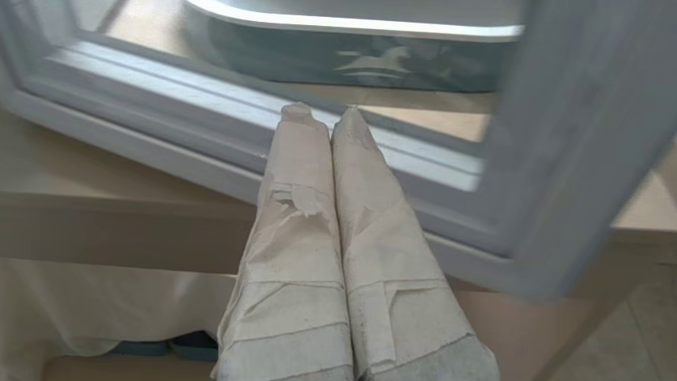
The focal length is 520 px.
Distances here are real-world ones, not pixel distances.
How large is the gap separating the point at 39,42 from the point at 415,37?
0.251 metres

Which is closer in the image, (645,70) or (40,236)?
(645,70)

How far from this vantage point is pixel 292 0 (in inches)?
19.28

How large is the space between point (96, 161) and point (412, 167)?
0.217 metres

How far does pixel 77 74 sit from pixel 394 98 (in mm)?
229

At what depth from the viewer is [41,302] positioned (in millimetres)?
643

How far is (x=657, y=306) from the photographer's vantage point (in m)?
1.377

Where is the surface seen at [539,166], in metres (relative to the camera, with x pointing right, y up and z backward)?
(0.081, 0.010, -0.225)

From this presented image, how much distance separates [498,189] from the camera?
244 millimetres

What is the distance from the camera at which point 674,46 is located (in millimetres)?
173

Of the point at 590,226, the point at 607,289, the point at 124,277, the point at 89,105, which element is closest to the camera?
the point at 590,226

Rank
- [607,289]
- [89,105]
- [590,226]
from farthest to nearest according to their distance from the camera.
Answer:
[607,289]
[89,105]
[590,226]

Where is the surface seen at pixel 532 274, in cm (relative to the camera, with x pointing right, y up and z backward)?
(9.0, -3.9, -26.0)

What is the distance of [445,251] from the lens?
27.0cm

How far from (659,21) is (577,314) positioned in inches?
13.61

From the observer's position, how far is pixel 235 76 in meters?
0.308

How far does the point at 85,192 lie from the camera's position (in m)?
0.329

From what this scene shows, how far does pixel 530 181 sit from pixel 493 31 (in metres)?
0.190

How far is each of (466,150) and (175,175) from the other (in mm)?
165

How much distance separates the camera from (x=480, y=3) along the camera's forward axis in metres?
0.504

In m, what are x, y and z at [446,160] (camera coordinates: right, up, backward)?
(0.052, 0.015, -0.267)

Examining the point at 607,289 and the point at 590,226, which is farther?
the point at 607,289

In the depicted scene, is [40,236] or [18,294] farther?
[18,294]
